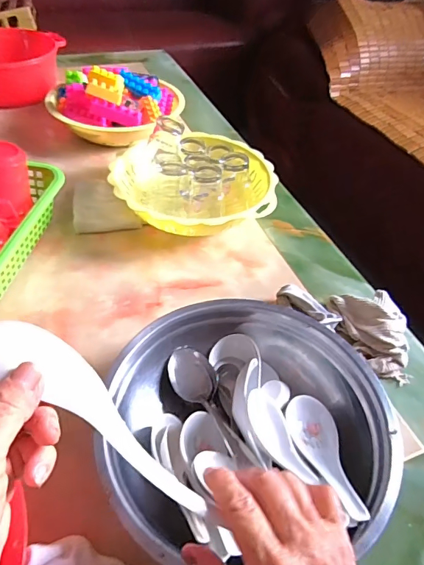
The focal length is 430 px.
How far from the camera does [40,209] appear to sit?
539 millimetres

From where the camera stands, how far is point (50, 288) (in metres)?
0.55

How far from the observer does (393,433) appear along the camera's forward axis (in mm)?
377

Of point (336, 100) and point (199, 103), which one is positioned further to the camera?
point (336, 100)

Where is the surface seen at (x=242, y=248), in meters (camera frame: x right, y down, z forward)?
(0.045, -0.051, 0.632)

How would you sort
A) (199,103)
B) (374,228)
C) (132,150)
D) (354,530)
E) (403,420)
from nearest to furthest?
(354,530)
(403,420)
(132,150)
(199,103)
(374,228)

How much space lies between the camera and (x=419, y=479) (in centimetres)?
41.7

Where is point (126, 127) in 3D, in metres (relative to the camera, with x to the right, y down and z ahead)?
(-0.150, -0.271, 0.749)

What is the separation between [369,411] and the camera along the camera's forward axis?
1.328 ft

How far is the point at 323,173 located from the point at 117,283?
35.34 inches

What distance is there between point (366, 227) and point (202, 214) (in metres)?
0.66

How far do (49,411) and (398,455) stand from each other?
29.0 cm

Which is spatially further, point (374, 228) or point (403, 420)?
point (374, 228)

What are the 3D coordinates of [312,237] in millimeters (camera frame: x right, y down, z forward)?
(157, -71, 669)

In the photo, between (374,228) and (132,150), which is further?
(374,228)

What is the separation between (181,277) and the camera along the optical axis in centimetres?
58.4

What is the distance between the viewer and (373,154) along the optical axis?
1.10 meters

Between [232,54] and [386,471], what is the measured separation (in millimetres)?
1493

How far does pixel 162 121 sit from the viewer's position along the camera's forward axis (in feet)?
2.13

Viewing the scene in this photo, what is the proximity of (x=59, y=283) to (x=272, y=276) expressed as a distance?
0.28 m

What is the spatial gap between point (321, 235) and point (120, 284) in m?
0.32

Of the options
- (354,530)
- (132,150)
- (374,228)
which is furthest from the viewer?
(374,228)

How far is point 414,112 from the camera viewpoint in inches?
44.11
